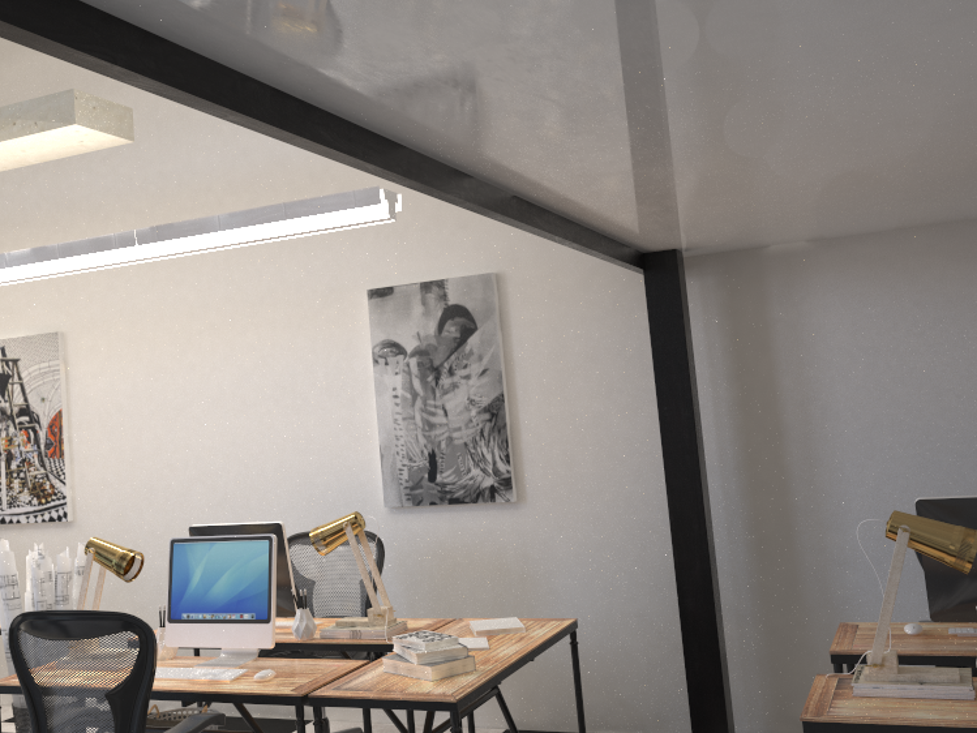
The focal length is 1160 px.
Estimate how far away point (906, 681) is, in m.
3.271
